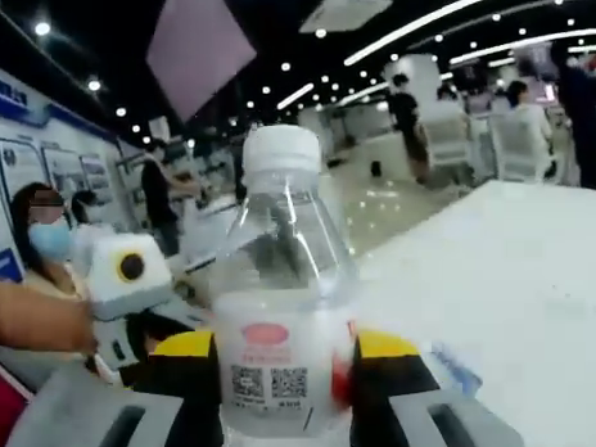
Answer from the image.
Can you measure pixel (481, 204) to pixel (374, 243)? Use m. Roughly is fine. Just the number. 1.9
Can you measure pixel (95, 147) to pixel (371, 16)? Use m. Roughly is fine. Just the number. 4.3
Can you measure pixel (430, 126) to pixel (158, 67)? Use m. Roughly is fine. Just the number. 2.7
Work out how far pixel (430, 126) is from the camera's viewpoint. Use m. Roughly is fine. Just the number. 2.6
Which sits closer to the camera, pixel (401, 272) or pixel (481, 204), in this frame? pixel (401, 272)
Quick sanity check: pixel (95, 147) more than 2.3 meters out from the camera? yes
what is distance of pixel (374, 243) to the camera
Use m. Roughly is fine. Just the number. 2.6
